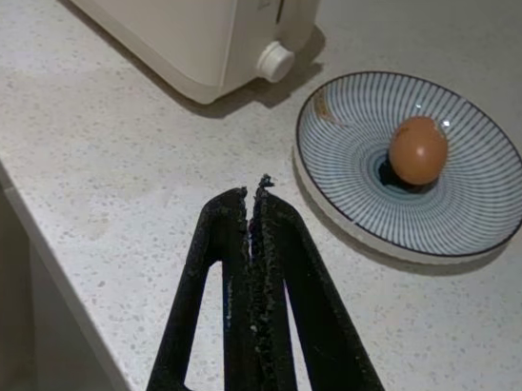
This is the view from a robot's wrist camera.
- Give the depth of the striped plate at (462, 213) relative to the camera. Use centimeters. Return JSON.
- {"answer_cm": 46.4}
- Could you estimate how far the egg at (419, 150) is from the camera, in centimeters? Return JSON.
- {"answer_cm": 44.6}
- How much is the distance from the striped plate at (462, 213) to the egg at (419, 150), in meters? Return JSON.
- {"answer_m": 0.062}
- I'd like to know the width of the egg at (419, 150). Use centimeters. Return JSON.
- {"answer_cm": 4.2}
